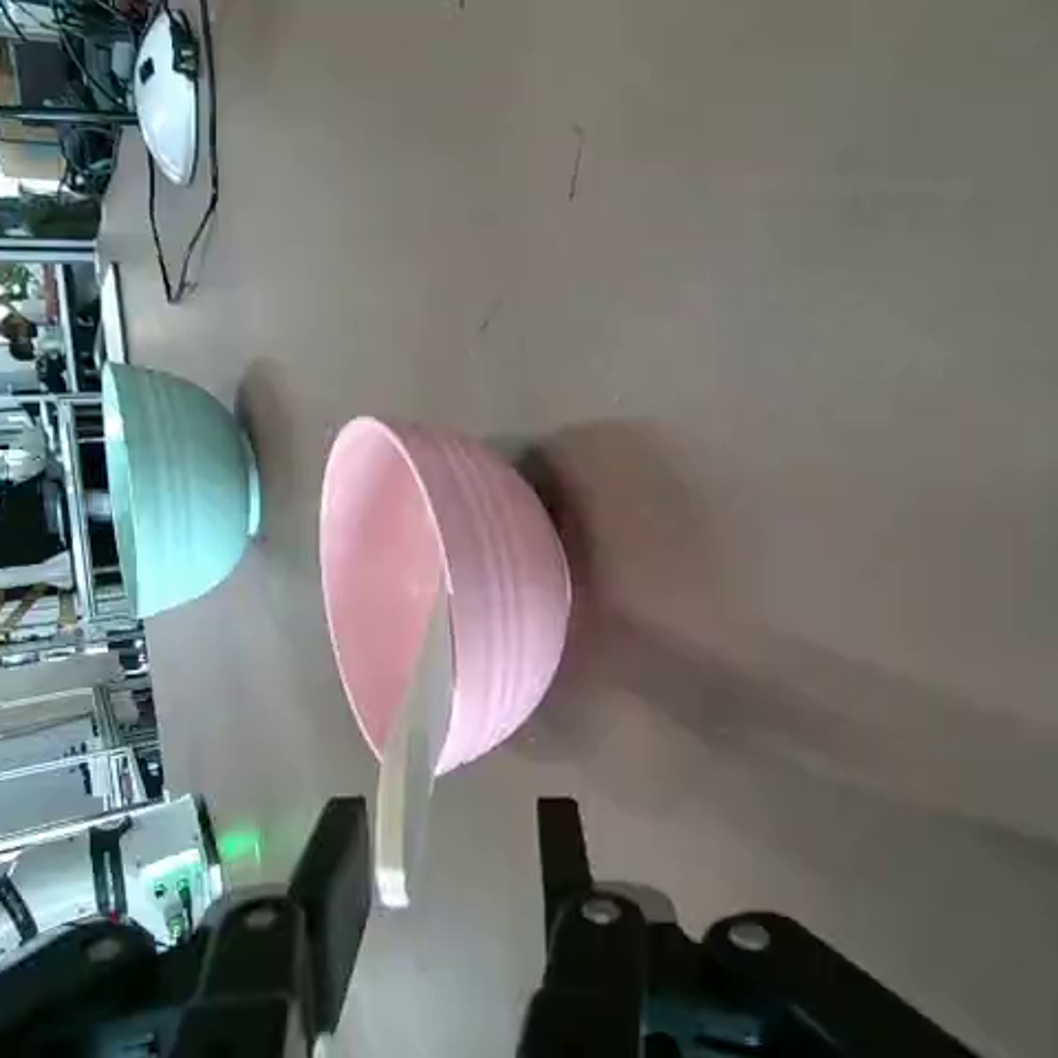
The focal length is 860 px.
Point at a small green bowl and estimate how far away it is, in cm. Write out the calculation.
Pixel: (181, 468)
Edges: (173, 375), (197, 597)
Apparent span = √((197 - 173)² + (597 - 375)²) = 223 px
True span ≈ 16.6 cm
Depth = focal length · true span / apparent span = 860 · 16.6 / 223 = 64.0 cm
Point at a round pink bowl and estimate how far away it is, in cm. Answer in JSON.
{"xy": [402, 519], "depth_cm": 32.2}
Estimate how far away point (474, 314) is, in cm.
31.8
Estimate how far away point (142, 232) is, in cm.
109.5
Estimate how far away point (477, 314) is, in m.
0.316
